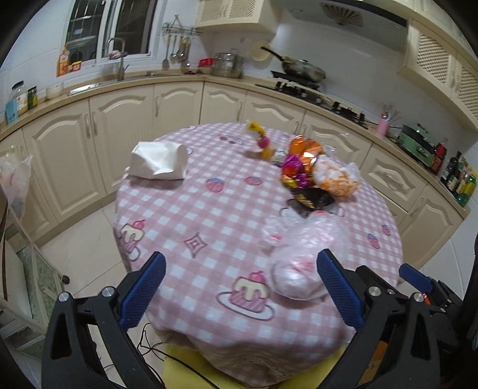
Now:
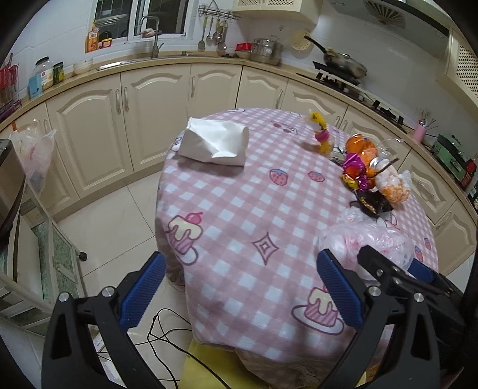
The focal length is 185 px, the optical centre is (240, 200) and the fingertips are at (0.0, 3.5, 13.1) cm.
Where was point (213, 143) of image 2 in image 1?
[156, 162]
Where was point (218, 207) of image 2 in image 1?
[158, 214]
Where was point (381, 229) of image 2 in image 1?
[307, 221]
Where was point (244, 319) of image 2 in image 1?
[175, 303]
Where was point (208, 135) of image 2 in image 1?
[152, 156]
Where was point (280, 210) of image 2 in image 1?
[211, 213]
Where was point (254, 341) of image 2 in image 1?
[186, 323]
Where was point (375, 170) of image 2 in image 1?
[312, 166]
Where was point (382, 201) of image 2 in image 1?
[323, 195]
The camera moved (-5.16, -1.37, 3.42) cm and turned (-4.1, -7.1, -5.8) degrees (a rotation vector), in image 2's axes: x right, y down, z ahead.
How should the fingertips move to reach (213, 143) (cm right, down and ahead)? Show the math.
Same point in image 1: (156, 162)
Lens distortion: too large to triangulate
Depth by eye ≈ 22.1 cm
Right of the camera ≈ -3.4 cm
Down from the camera ≈ -7.1 cm
From the fingertips = (right, down, depth) - fingertips = (-3.4, -7.1, 22.1) - (0.0, 3.5, 13.1) = (-3.4, -10.6, 9.0) cm
Between the fingers? no
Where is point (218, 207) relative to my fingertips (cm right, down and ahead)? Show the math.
Same point in image 1: (158, 214)
Lens distortion: too large to triangulate
Depth by eye ≈ 18.6 cm
Right of the camera = (x - centre x) × depth / focal length = (218 - 240) × 18.6 / 185 = -2.2 cm
Down from the camera = (y - centre y) × depth / focal length = (207 - 200) × 18.6 / 185 = 0.7 cm
From the fingertips = (right, down, depth) - fingertips = (-2.2, 0.7, 18.6) - (0.0, 3.5, 13.1) = (-2.2, -2.8, 5.5) cm
Between the fingers? no
